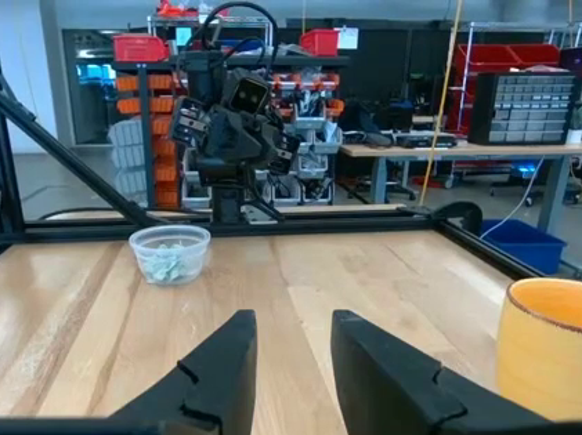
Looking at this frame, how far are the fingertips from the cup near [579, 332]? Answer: It's 10 in.
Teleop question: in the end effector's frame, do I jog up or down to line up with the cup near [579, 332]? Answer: Move the gripper down.
